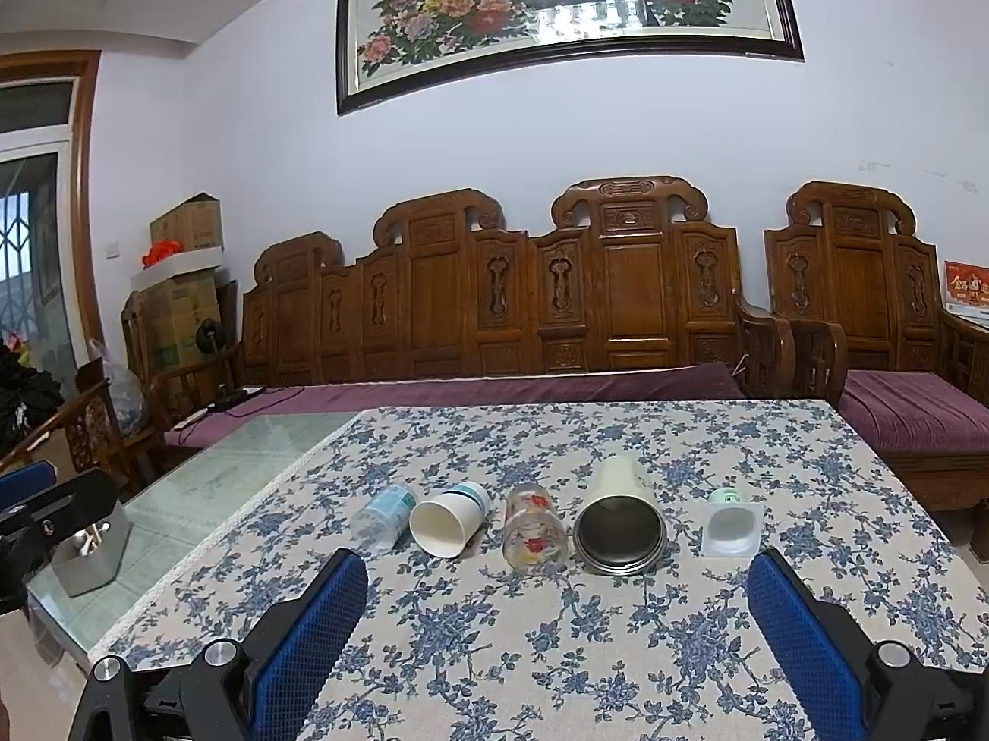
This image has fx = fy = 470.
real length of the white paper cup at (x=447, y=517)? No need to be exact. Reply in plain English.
close to 10 cm
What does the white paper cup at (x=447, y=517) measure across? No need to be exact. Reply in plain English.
Around 6 cm across.
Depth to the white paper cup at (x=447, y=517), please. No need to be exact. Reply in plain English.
I'd say 49 cm.
